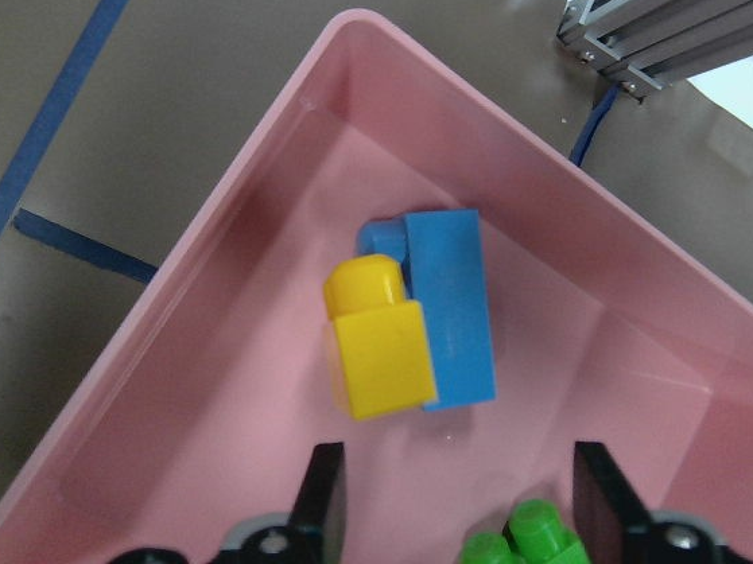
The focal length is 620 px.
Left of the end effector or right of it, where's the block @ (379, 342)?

The block @ (379, 342)? left.

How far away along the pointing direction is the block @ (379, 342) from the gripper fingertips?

The block @ (379, 342) is 0.098 m ahead.

